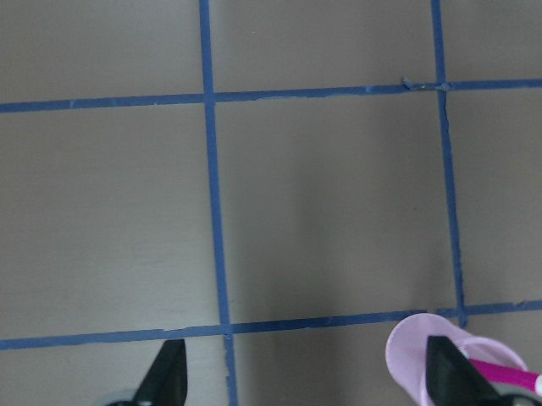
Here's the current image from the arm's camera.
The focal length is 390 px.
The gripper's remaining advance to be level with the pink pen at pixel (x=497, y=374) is 14 cm.
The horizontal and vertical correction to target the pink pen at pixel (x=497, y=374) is 17 cm to the right and 10 cm down.
